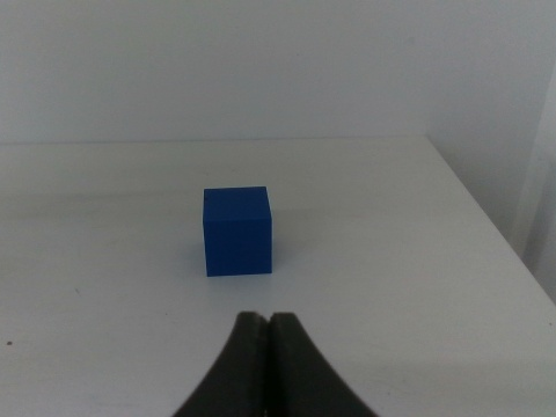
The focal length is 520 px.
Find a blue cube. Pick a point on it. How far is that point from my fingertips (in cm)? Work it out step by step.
Where the fingertips would meet: at (264, 352), depth ~ 11.9 cm
Blue cube: at (238, 235), depth ~ 38.5 cm
Ahead = object depth - fingertip depth = 38.5 - 11.9 = 26.6 cm
Right of the fingertips ~ -0.3 cm
Down from the fingertips ~ -1.4 cm
Straight-line distance = sqrt(ahead**2 + right**2 + down**2) = sqrt(26.6**2 + (-0.3)**2 + (-1.4)**2) = 26.6 cm
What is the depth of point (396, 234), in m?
0.449
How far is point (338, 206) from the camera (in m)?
0.497
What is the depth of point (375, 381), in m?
0.309
